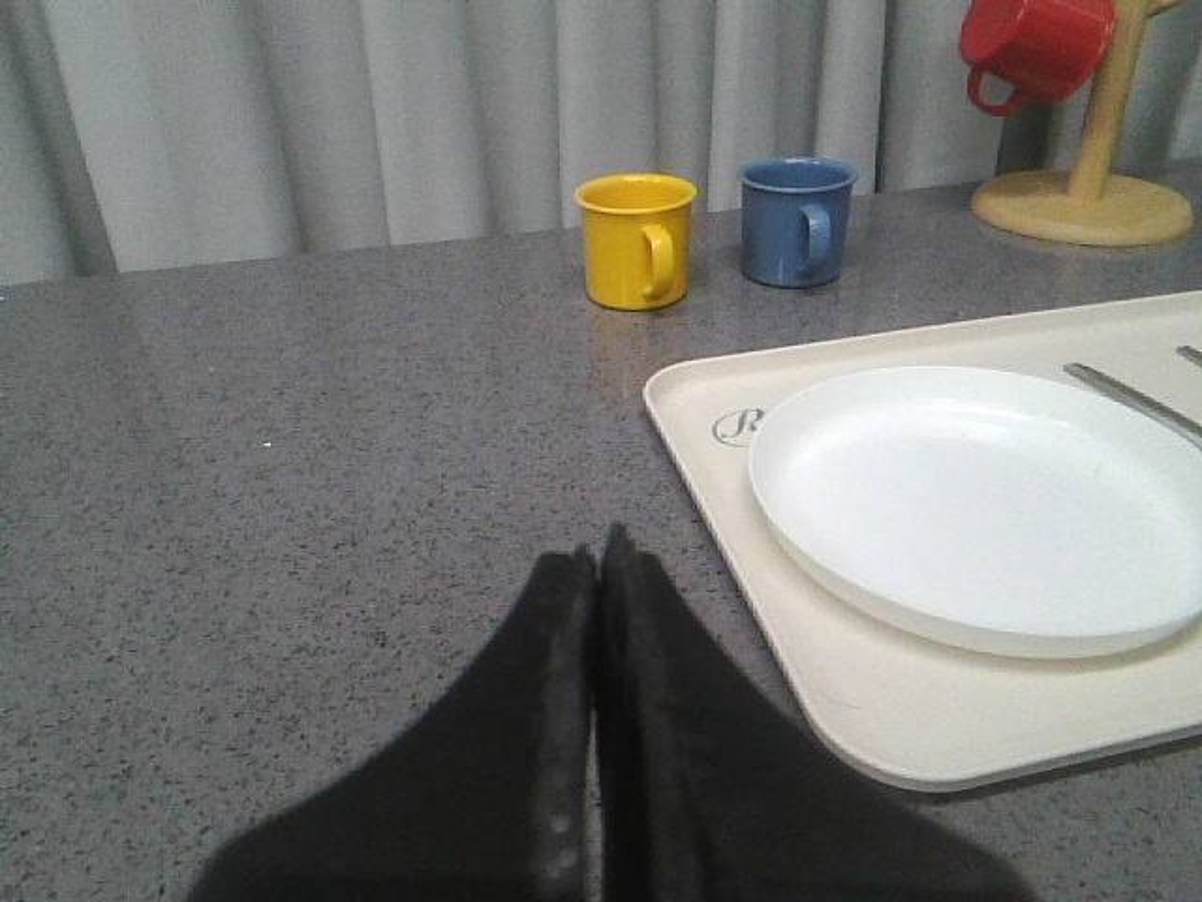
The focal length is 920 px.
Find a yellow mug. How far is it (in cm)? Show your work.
Position in the image: (635, 211)
Edge pixels: (585, 241), (688, 241)
Apparent size = 688 - 585 = 103 px
Real size ≈ 6.6 cm
Depth = focal length × real size / apparent size = 920 × 6.6 / 103 = 59.0 cm
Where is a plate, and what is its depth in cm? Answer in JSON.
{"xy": [996, 512], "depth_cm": 38.4}
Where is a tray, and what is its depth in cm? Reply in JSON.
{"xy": [924, 715], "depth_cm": 29.6}
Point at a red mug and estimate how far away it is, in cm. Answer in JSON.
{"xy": [1045, 46], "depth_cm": 61.8}
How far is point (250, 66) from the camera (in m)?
0.64
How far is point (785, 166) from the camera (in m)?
0.63
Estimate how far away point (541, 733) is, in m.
0.07
